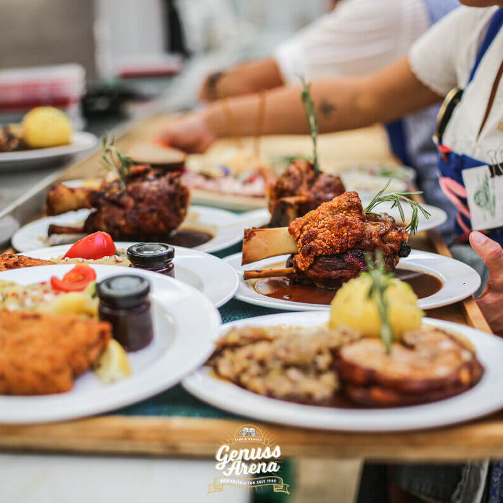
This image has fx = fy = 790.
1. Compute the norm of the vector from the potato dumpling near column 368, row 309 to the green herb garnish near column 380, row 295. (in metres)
roughly 0.024 m
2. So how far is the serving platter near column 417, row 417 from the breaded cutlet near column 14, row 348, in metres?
roughly 0.315 m
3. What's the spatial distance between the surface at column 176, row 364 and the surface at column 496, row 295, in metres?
roughly 0.415 m
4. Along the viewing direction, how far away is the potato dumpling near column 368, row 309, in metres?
roughly 0.663 m
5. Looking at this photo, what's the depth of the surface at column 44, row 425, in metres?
roughly 0.597 m
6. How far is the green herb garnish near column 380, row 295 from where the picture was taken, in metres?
roughly 0.644 m
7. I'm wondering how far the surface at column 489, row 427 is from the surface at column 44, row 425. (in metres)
roughly 0.337 m
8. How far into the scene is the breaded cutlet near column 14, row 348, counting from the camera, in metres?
roughly 0.625 m
